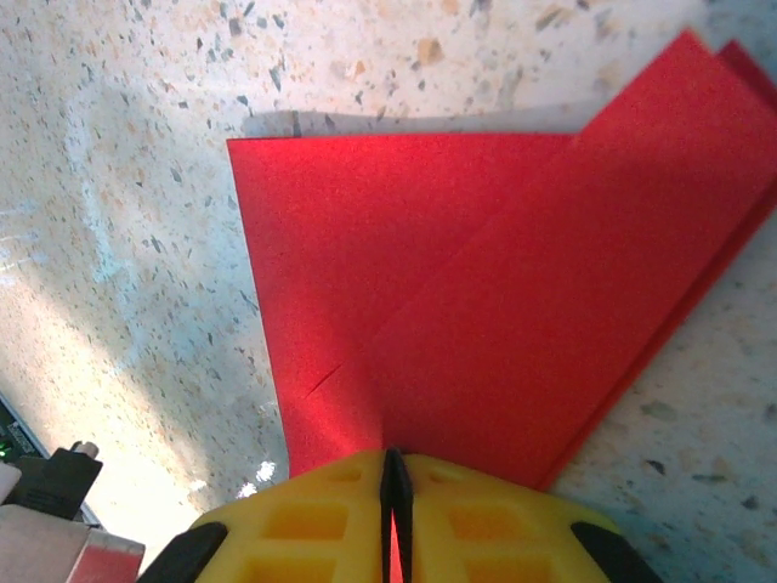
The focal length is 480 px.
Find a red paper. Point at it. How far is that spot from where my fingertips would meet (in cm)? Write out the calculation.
Where the fingertips would meet: pixel (397, 473), depth ≈ 9.3 cm
Red paper: pixel (468, 292), depth ≈ 6.7 cm
Forward = object depth − fingertip depth = 6.7 − 9.3 = -2.6 cm
Right of the fingertips ≈ 1.0 cm
Down from the fingertips ≈ -3.5 cm
Straight-line distance = √(forward² + right² + down²) = √((-2.6)² + 1.0² + (-3.5)²) = 4.5 cm
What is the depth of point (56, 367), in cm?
25.1
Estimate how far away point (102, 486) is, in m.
0.280
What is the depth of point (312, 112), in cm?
7.7
